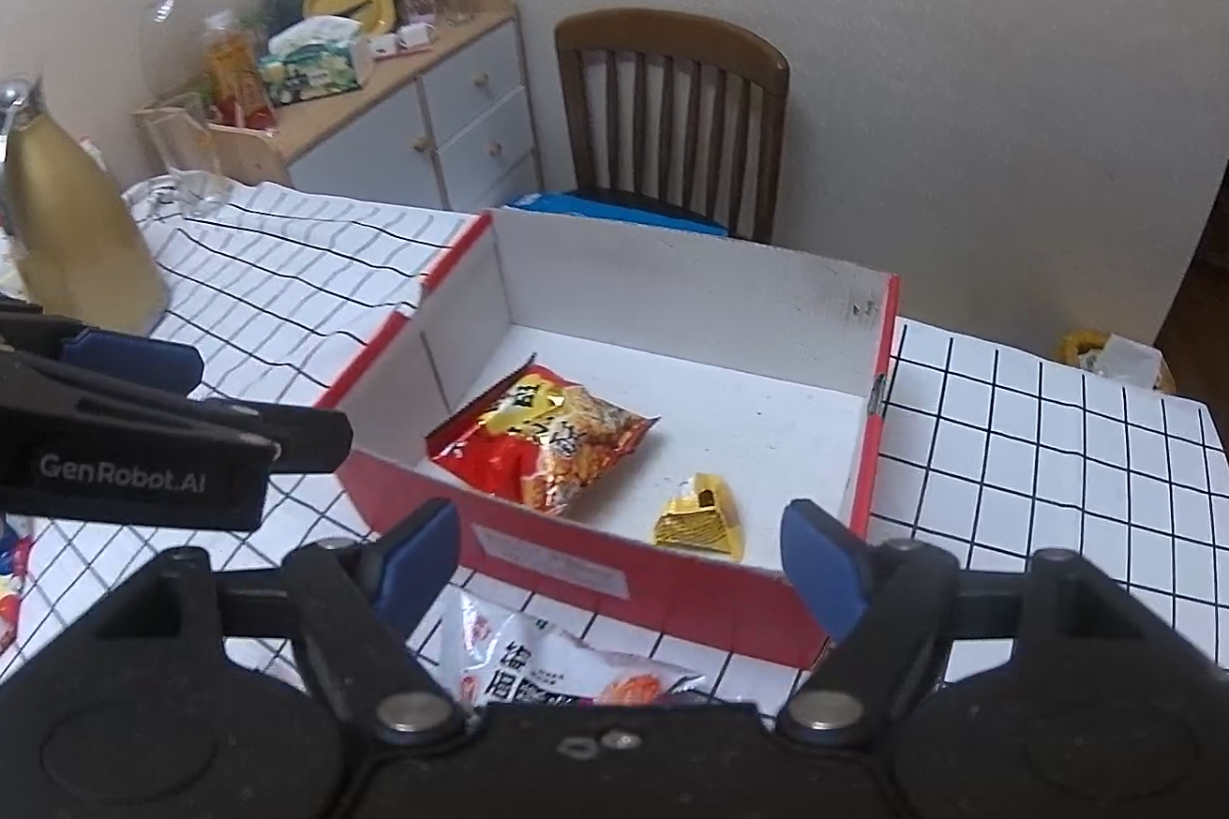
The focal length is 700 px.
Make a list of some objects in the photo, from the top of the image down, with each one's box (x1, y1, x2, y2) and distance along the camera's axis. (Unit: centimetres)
brown wooden chair: [555, 8, 789, 243]; 116.8 cm
tissue pack: [260, 18, 373, 108]; 87.3 cm
clear drinking glass: [145, 107, 232, 217]; 72.5 cm
red cardboard box: [321, 209, 898, 666]; 47.9 cm
yellow plastic container: [1055, 329, 1177, 395]; 110.2 cm
red snack bag: [429, 363, 655, 514]; 39.3 cm
small gold snack packet: [653, 473, 744, 562]; 36.8 cm
white snack packet: [441, 590, 701, 707]; 31.2 cm

